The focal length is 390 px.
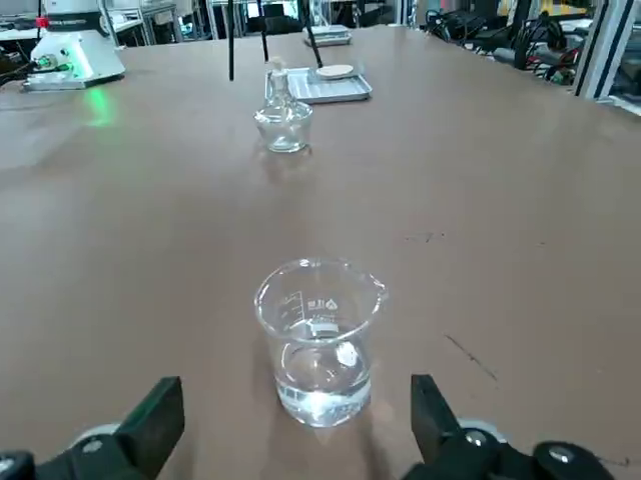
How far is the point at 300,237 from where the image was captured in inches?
13.83

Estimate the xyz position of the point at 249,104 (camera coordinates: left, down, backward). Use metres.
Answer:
(0.136, -0.260, -0.731)

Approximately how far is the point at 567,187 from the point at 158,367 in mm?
416

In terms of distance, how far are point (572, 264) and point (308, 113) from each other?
1.151ft

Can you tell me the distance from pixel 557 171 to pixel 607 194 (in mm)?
61

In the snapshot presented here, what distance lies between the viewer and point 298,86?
785 mm

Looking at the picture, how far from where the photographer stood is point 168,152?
0.545m

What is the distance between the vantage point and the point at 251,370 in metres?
0.236

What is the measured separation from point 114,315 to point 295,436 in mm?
166

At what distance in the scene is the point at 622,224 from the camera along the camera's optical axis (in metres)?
0.343

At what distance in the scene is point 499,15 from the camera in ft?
4.378

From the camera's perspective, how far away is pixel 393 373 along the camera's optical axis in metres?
0.229

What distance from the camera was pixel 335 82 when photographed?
797 millimetres

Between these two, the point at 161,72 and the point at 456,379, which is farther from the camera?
the point at 161,72

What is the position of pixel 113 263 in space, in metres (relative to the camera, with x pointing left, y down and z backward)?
(0.180, 0.019, -0.334)

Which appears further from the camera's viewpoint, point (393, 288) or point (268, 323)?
point (393, 288)

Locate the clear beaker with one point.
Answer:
[321,339]

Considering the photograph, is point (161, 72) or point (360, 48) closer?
point (161, 72)
